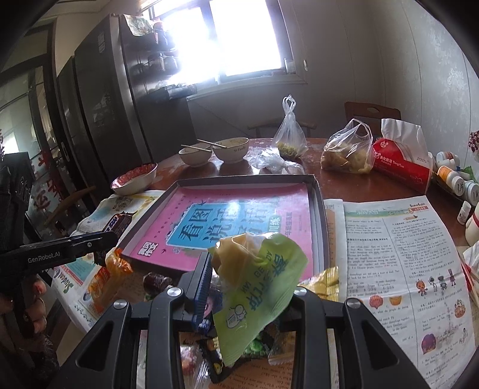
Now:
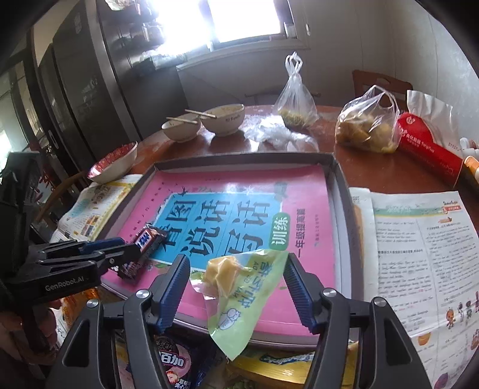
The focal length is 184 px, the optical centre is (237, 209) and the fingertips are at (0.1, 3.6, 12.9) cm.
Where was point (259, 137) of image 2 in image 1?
[260, 164]
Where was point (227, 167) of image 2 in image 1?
[235, 185]
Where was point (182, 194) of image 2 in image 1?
[201, 204]
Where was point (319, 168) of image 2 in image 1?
[304, 185]
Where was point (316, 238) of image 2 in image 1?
[299, 229]
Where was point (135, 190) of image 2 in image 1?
[160, 201]
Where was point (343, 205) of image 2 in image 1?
[319, 209]
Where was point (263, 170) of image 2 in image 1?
[263, 188]
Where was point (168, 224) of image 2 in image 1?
[191, 223]
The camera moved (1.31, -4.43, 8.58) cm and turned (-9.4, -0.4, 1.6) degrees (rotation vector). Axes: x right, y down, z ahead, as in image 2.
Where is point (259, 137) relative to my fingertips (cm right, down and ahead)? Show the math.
In image 1: (260, 164)
Lens distortion: small
Corrected for the turn = (260, 164) rotated by (9.4, 0.4, -1.6) degrees = (261, 130)
Shift in y = 130 − 137 = -7 px, too small to triangulate
Depth by eye ≈ 32.5 cm
Right of the camera ≈ 4.1 cm
Down from the camera ≈ -13.6 cm
Offset = (right, down, depth) − fingertips = (4.1, -13.6, 32.5) − (0.1, 3.6, 12.9) = (4.0, -17.2, 19.6) cm
If I closed now, would that point be between the fingertips? no
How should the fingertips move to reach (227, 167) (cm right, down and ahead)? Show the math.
In image 1: (235, 185)
Lens distortion: too large to triangulate
Depth by eye ≈ 28.1 cm
Right of the camera ≈ -1.6 cm
Down from the camera ≈ -6.6 cm
Offset = (right, down, depth) − fingertips = (-1.6, -6.6, 28.1) − (0.1, 3.6, 12.9) = (-1.7, -10.2, 15.2) cm
If I closed now, would that point be between the fingertips? no
